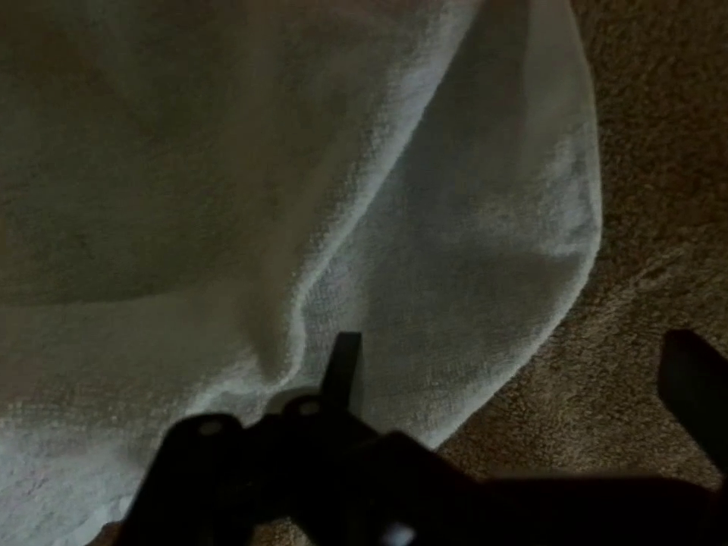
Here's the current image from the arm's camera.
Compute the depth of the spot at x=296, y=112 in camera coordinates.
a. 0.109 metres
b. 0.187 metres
b
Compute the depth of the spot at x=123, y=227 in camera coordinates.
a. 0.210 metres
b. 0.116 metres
a
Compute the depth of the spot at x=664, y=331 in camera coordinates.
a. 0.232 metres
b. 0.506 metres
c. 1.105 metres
a
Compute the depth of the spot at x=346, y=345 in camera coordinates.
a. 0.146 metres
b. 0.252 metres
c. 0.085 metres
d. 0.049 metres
a
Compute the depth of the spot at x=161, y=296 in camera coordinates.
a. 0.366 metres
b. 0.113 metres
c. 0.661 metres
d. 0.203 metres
d
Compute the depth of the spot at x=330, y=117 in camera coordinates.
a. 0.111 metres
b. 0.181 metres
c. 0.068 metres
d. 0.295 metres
b
